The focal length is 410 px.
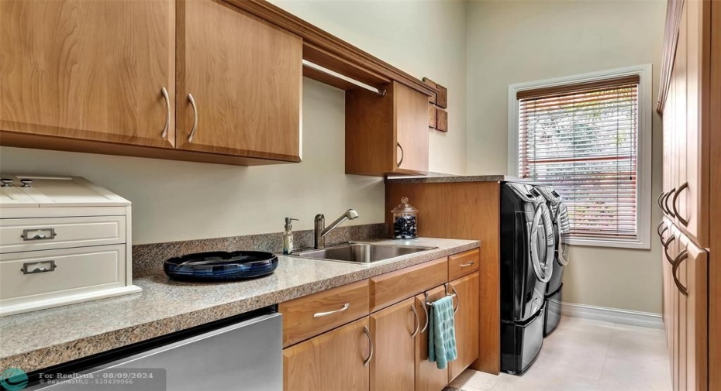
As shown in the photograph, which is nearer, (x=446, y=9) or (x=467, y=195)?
(x=467, y=195)

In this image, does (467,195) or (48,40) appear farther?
(467,195)

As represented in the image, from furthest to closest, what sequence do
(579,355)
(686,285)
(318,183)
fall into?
(579,355) > (318,183) > (686,285)

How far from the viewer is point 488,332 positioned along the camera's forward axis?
102 inches

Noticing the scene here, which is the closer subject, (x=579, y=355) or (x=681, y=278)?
(x=681, y=278)

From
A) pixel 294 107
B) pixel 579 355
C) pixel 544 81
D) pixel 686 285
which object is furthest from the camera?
pixel 544 81

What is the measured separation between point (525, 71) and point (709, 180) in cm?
317

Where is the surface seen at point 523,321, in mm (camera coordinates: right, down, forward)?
(1015, 786, 2549)

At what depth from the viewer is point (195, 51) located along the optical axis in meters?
1.36

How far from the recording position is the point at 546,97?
3822mm

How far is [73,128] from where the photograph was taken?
3.50ft

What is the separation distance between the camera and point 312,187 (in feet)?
7.77

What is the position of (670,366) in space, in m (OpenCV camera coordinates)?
(1.80, 1.00, 2.39)

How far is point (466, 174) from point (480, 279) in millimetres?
1834

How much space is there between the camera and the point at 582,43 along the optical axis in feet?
12.0

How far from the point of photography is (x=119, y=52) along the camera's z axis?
1.16 m

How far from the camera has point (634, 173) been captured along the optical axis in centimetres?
345

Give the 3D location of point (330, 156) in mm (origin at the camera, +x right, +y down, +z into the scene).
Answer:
(-183, -238, 2512)

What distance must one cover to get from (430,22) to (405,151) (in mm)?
1610

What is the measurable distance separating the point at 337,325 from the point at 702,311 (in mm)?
1081

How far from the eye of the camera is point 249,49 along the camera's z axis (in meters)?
1.54

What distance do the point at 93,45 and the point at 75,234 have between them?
510 millimetres

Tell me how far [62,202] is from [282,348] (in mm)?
721
